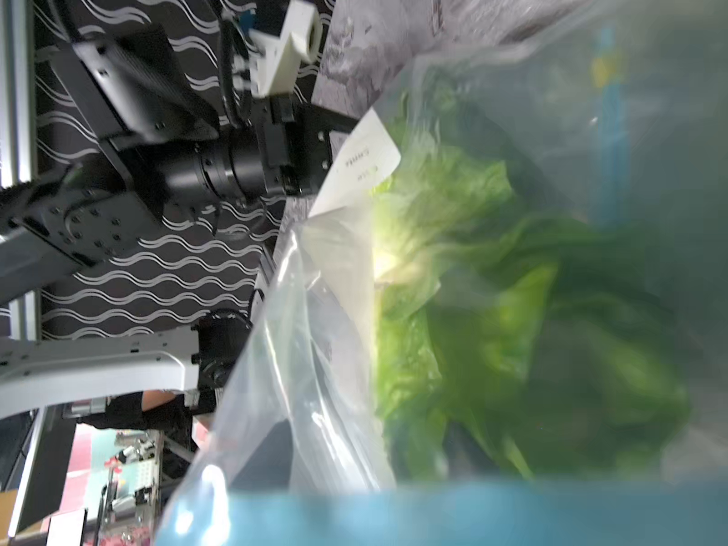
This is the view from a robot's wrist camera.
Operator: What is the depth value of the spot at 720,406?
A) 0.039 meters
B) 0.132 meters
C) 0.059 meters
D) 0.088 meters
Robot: B)
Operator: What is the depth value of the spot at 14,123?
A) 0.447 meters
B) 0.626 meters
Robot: A)
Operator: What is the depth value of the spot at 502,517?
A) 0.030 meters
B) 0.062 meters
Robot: B)
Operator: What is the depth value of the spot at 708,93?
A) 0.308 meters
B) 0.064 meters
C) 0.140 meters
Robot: C)
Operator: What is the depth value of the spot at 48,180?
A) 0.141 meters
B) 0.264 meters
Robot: B)
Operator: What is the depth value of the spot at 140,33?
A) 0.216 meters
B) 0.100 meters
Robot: A)
